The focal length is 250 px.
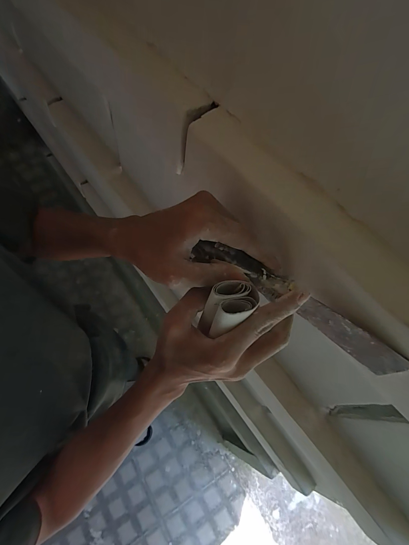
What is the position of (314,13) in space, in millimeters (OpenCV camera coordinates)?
(119, -285, 309)

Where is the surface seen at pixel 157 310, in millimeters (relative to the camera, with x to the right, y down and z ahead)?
(-210, 173, 1076)

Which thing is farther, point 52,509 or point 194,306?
point 52,509

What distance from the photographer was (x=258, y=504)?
3.876ft

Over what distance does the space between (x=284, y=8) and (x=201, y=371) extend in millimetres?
397

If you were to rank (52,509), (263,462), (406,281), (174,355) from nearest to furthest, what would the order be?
(406,281), (174,355), (52,509), (263,462)

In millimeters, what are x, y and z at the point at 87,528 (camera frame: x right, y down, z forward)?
(-528, 1157, 1034)

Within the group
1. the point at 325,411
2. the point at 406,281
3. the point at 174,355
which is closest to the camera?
the point at 406,281

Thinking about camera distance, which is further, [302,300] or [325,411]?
[325,411]

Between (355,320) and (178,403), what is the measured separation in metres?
1.360

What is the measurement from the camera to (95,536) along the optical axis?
1.028 m

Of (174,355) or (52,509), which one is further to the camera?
(52,509)

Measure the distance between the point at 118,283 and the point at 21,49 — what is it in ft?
3.673

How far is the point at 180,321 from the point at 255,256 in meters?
0.087

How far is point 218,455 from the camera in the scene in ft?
4.063

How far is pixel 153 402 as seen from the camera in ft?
0.866

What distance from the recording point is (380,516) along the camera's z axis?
331mm

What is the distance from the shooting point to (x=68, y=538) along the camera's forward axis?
3.282 feet

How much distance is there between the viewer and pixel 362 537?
1.187 m

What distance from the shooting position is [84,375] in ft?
1.245

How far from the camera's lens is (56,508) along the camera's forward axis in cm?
26.8

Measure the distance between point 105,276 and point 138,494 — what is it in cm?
116.4

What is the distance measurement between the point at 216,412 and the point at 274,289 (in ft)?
4.291
